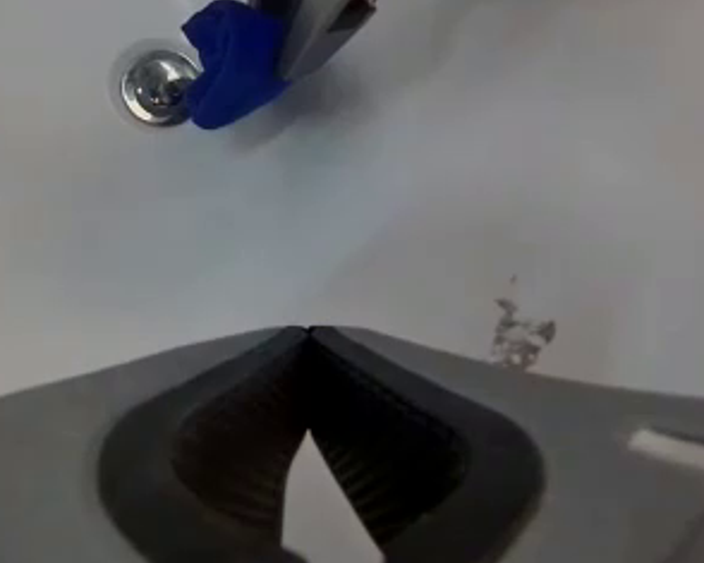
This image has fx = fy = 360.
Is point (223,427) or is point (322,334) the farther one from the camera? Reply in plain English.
Comparing point (223,427) with point (322,334), the object at greater depth is point (322,334).
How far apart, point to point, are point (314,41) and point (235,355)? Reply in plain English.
The Euclidean distance from point (314,41) to point (235,355) measures 14.5 cm.
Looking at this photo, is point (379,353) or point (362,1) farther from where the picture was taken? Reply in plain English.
Given point (379,353) and point (362,1), the farther one from the lens is point (362,1).
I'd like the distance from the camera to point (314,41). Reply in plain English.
Seen from the camera, point (314,41) lies at a depth of 14.6 cm.
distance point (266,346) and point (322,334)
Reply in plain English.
Point (266,346) and point (322,334) sit about 1.7 cm from each other.
